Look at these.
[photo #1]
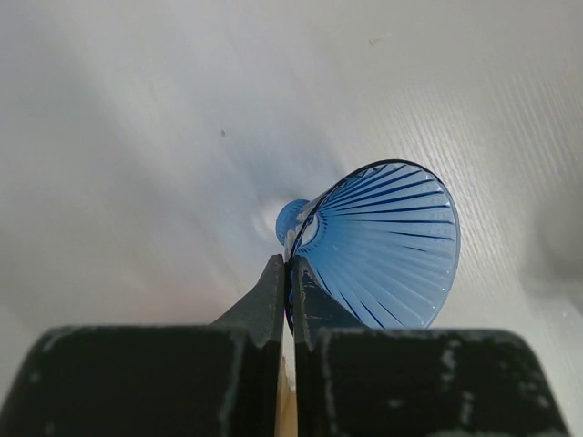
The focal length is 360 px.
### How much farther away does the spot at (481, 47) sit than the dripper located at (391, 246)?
0.028 m

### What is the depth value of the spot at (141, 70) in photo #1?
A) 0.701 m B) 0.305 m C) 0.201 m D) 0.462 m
C)

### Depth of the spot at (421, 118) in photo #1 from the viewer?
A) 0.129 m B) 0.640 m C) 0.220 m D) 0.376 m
C)

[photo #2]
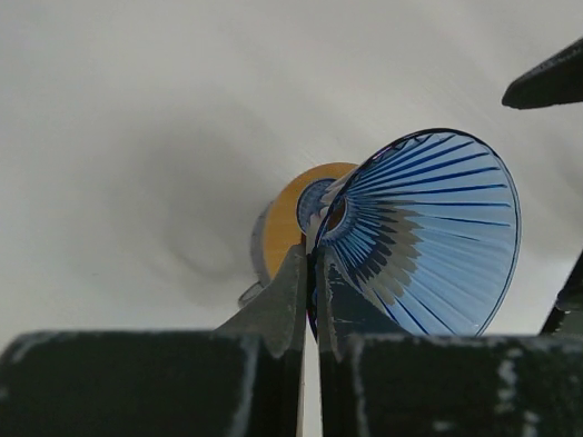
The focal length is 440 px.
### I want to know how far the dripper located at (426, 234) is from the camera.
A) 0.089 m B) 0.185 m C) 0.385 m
B)

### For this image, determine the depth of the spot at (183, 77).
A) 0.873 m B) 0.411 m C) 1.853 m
B)

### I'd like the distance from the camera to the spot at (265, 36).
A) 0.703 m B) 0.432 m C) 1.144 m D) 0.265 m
B)

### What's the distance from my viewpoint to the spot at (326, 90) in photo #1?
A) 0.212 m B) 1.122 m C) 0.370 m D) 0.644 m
A)

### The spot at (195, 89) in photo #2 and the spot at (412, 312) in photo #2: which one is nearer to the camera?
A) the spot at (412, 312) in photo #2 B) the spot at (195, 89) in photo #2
A)

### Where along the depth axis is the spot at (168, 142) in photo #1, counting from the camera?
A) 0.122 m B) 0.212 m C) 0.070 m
B)

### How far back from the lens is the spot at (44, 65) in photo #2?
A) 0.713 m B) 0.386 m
B)

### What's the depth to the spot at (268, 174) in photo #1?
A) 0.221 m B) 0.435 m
A)

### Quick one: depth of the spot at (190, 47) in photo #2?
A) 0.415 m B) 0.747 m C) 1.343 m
A)

